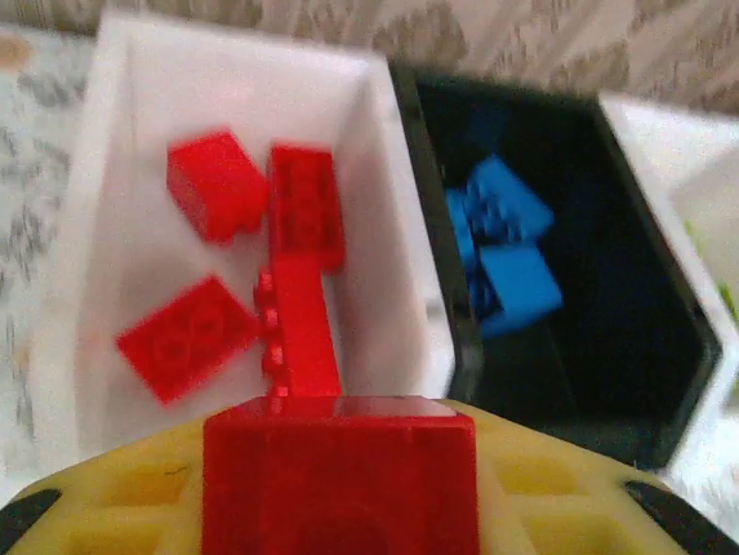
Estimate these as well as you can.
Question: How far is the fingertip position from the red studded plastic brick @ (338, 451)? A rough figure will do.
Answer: Around 0.04 m to the red studded plastic brick @ (338, 451).

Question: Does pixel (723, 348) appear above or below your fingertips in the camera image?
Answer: Pixel (723, 348) appears above the fingertips in the camera image.

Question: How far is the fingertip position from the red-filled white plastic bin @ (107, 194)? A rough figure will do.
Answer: Around 0.13 m to the red-filled white plastic bin @ (107, 194).

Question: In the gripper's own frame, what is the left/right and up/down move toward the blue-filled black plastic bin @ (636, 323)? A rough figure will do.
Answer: To line the gripper up with the blue-filled black plastic bin @ (636, 323) in its own frame, it should move 0.13 m right and 0.05 m down.

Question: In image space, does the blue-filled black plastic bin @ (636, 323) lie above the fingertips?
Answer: Yes.

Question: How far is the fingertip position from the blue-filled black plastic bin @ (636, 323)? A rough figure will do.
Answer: Around 0.18 m to the blue-filled black plastic bin @ (636, 323).

